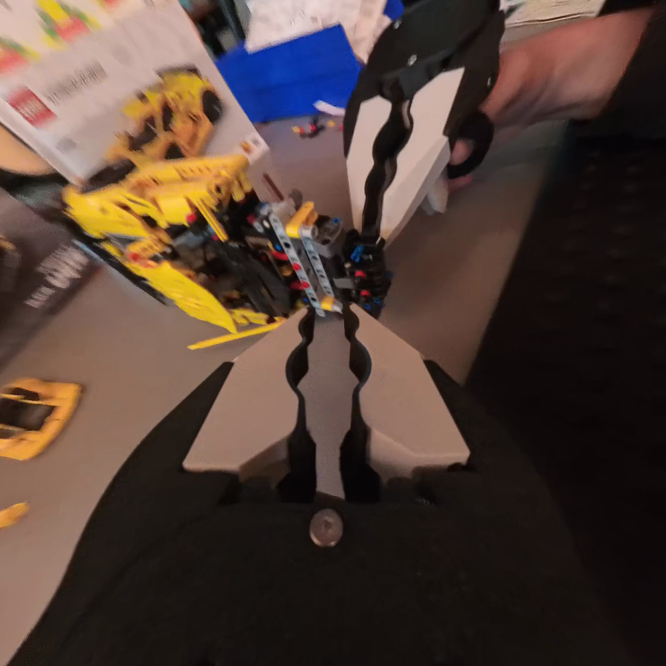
Q: Distance, the surface at (x=77, y=527) to the surface at (x=440, y=399)?
(A) 268 mm
(B) 458 mm
A: A
Q: If I drew a straight line from the surface at (x=101, y=197) to the surface at (x=490, y=570), how long would it be?
(A) 165 mm
(B) 262 mm
A: B
Q: Checking: how far is the surface at (x=231, y=57) from my camera right now?
(A) 331 mm
(B) 481 mm
(C) 1016 mm
(D) 699 mm
A: B
Q: How far are the surface at (x=474, y=219) and the surface at (x=231, y=57) from each other?
(A) 3403 mm
(B) 534 mm
(C) 990 mm
(D) 1836 mm
A: B
Q: The surface at (x=77, y=527) — depth?
(A) 931 mm
(B) 197 mm
(C) 2023 mm
(D) 428 mm
A: B
Q: How far is the surface at (x=440, y=399) from where the picture was taken?
(A) 47 mm
(B) 80 mm
A: B
